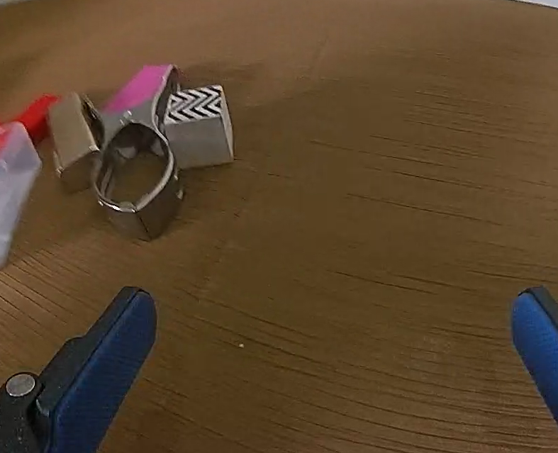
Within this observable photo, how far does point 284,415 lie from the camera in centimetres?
13.8

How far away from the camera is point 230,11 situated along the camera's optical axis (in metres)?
0.38

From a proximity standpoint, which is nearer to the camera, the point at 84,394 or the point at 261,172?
the point at 84,394

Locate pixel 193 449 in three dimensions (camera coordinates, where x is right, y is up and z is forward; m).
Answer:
(-0.031, -0.077, 0.134)

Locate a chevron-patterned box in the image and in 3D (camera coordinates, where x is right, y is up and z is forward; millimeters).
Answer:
[202,125], at (-39, 49, 209)

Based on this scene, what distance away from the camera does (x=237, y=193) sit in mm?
212

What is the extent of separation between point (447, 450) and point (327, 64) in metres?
0.25

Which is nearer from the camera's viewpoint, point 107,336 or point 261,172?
point 107,336

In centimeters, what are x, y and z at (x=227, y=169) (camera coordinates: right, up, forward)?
(-2.7, 2.9, 22.4)

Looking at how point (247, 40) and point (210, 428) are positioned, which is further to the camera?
point (247, 40)

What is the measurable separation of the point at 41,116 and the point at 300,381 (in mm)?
244

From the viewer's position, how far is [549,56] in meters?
0.27

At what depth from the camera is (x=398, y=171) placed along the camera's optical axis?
20.6 centimetres

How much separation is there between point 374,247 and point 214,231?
0.235 feet

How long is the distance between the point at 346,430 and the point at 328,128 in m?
0.16

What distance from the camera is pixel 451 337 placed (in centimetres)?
14.6

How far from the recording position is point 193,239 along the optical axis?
0.643ft

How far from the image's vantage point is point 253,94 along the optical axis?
26.9 cm
